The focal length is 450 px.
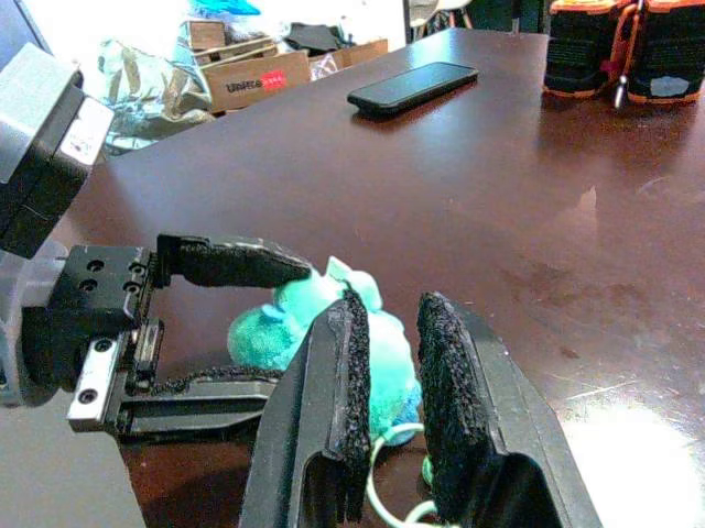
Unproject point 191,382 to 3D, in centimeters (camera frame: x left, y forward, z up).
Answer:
(5.7, 16.2, -4.4)

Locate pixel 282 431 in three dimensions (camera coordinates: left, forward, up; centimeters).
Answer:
(1.1, 7.2, -2.8)

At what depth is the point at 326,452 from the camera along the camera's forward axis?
0.215 ft

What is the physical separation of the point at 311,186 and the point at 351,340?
0.315 metres

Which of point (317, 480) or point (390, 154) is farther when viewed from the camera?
point (390, 154)

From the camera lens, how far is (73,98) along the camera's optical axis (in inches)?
5.39

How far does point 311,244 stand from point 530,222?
148 mm

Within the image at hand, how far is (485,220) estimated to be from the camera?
0.305 metres

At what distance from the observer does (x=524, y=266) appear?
0.260 metres

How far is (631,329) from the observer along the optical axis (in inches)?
8.37

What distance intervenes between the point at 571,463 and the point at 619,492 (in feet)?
0.400

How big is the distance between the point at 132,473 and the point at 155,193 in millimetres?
298

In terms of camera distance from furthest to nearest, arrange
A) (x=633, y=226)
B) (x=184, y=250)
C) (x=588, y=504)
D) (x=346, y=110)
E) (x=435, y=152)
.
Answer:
(x=346, y=110) → (x=435, y=152) → (x=633, y=226) → (x=184, y=250) → (x=588, y=504)

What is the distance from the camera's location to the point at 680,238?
0.259 meters

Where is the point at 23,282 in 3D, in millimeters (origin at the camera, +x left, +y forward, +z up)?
(110, 152, -8)

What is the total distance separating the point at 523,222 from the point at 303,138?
269 mm

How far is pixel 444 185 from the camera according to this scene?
13.88 inches

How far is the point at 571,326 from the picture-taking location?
220 millimetres

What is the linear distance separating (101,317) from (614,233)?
10.81 inches

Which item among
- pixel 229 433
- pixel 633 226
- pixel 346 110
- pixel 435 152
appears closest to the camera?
pixel 229 433

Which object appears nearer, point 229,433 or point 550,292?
point 229,433

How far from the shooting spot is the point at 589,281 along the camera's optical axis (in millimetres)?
243

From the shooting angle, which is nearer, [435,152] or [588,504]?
[588,504]
